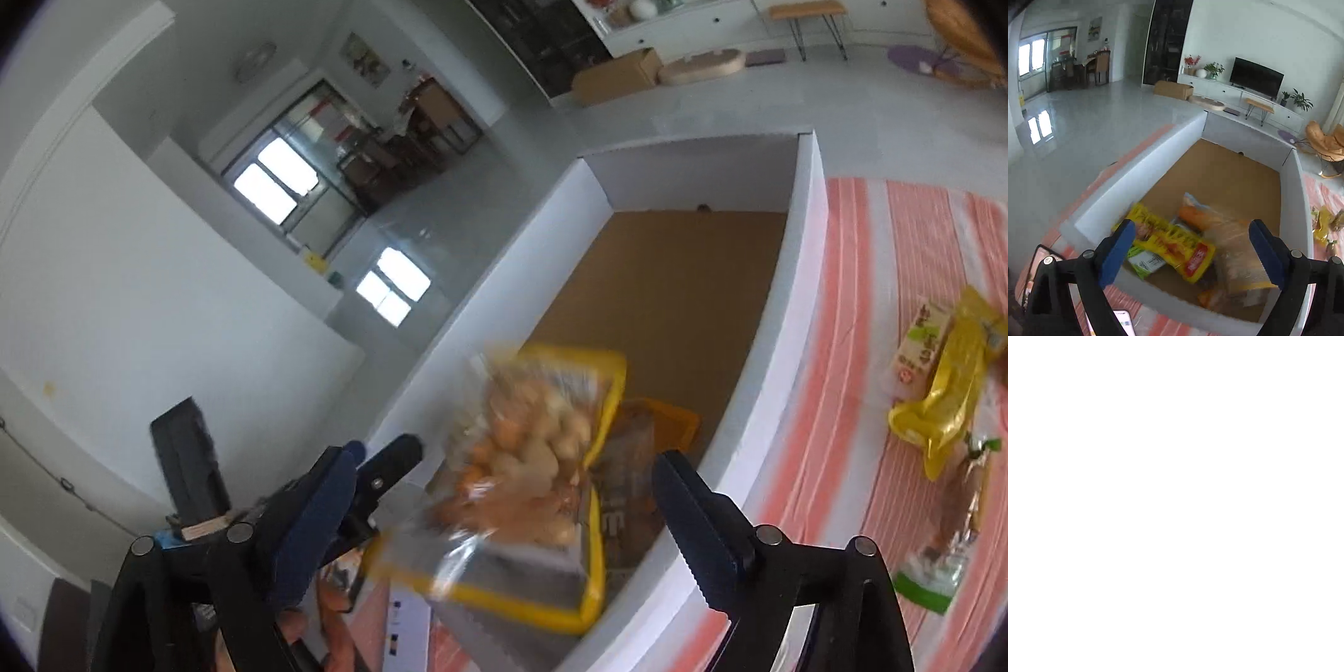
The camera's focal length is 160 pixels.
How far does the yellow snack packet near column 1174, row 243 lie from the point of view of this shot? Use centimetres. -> The depth is 22cm.
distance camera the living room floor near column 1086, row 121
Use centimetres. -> I'd say 182cm.
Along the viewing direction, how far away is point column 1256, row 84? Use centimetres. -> That's 221cm.
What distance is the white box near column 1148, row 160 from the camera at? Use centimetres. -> Looks like 28cm.
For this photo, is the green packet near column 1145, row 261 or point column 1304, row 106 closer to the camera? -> The green packet near column 1145, row 261 sits closer.
